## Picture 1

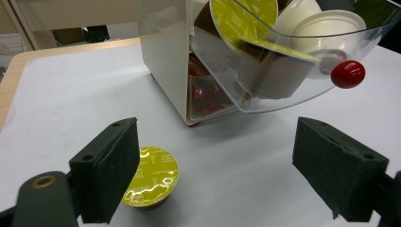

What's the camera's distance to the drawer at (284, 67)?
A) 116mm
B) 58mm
A) 116mm
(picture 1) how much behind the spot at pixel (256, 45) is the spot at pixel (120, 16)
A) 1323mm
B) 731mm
A) 1323mm
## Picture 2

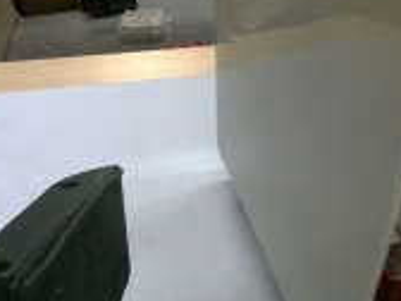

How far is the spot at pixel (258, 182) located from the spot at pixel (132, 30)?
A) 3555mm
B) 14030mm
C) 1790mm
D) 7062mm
C) 1790mm
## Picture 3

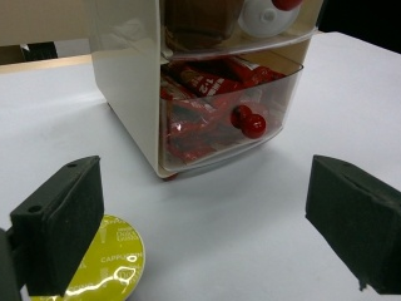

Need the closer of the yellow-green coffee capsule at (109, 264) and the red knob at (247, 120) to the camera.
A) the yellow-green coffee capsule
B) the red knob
A) the yellow-green coffee capsule
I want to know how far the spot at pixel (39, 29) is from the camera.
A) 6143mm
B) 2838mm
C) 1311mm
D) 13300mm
C) 1311mm
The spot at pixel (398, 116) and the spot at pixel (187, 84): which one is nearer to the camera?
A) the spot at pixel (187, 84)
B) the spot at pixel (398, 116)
A) the spot at pixel (187, 84)
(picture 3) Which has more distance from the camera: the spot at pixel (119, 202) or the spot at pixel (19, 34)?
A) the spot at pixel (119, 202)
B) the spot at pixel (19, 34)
B) the spot at pixel (19, 34)
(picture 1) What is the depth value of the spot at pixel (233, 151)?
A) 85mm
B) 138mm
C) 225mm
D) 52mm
C) 225mm
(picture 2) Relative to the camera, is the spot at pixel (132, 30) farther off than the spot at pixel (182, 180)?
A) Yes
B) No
A) Yes
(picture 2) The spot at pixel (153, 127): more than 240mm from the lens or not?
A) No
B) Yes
B) Yes
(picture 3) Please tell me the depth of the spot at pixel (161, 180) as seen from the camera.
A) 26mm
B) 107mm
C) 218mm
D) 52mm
C) 218mm
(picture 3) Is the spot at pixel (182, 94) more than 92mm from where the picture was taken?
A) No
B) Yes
B) Yes
